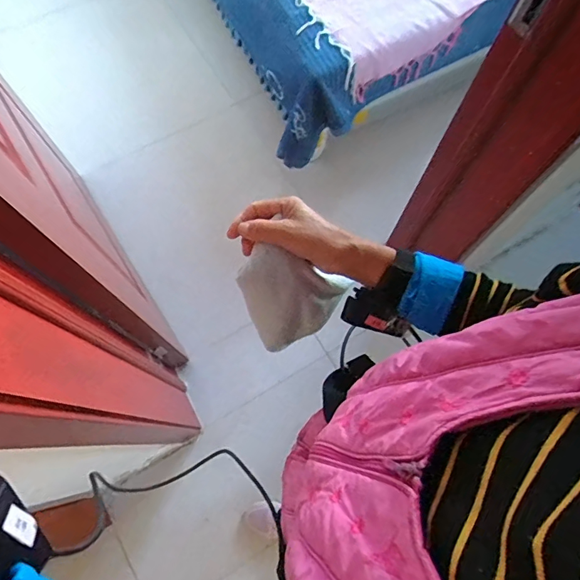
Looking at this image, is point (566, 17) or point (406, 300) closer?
point (406, 300)

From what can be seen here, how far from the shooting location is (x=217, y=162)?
66.06 inches

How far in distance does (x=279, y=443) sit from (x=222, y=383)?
0.255 m

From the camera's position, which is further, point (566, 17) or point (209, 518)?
point (209, 518)

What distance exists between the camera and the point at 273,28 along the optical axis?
1421mm

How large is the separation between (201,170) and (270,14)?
1.847 ft

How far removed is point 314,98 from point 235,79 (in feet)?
1.937

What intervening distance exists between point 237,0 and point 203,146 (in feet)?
1.650

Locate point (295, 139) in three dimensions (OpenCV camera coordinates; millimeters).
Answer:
(18, -497, 1505)

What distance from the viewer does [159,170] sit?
5.434ft

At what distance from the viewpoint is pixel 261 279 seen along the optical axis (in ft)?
1.635

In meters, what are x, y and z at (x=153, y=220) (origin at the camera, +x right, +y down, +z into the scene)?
(-0.502, -0.255, 1.681)

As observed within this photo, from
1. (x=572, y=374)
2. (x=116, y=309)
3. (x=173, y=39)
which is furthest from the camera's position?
(x=173, y=39)

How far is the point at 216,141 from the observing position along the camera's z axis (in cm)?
164.5

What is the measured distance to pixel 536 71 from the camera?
0.751m

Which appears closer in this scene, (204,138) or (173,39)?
(204,138)

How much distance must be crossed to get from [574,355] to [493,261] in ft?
5.423

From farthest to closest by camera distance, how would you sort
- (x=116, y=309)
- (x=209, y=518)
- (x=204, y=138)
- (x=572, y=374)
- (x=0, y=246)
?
1. (x=204, y=138)
2. (x=209, y=518)
3. (x=116, y=309)
4. (x=0, y=246)
5. (x=572, y=374)

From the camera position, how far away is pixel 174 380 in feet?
4.100

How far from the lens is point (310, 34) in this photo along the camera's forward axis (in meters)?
1.336

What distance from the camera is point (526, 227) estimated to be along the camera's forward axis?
1578 mm

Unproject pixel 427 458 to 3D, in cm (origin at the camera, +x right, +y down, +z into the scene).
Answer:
(7.3, 9.0, 24.2)

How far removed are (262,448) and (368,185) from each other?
0.996 metres
